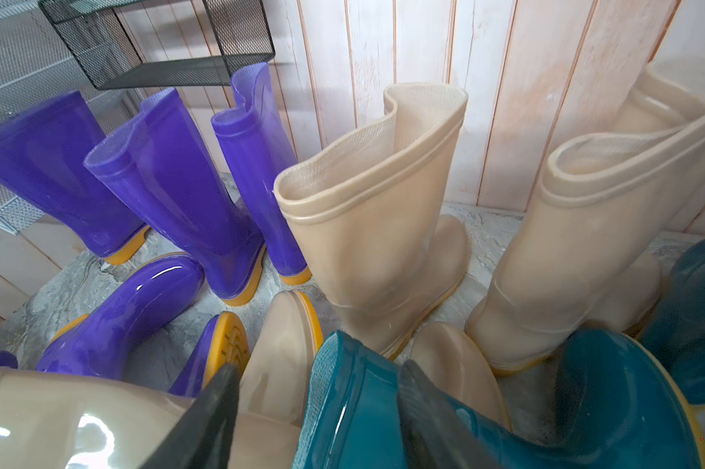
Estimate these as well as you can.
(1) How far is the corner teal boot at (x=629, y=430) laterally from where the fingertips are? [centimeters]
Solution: right: 22.5 cm
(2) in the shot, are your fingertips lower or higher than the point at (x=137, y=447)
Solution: higher
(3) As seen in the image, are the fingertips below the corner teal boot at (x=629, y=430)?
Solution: no
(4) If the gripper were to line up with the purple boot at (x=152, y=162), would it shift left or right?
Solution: left
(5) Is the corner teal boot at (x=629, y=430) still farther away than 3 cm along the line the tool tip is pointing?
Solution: yes
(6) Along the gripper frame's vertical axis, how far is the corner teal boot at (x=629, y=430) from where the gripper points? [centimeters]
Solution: down: 14.1 cm
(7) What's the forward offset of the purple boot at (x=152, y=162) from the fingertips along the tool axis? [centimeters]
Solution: 25.4 cm
